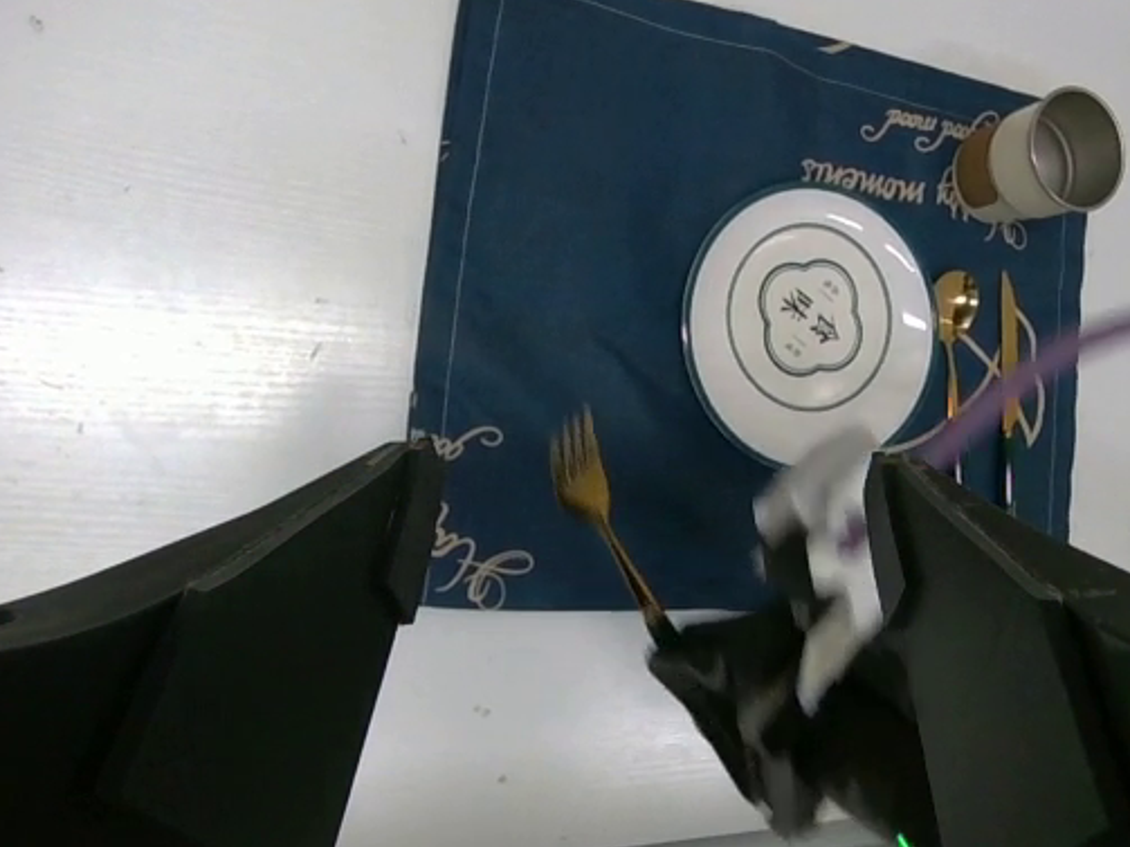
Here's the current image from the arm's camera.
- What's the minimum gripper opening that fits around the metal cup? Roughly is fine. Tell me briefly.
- 71 millimetres wide.
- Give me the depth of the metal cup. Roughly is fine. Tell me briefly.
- Depth: 579 millimetres.
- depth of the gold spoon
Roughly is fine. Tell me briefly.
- It's about 596 millimetres away.
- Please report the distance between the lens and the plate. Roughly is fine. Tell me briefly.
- Looks like 554 millimetres.
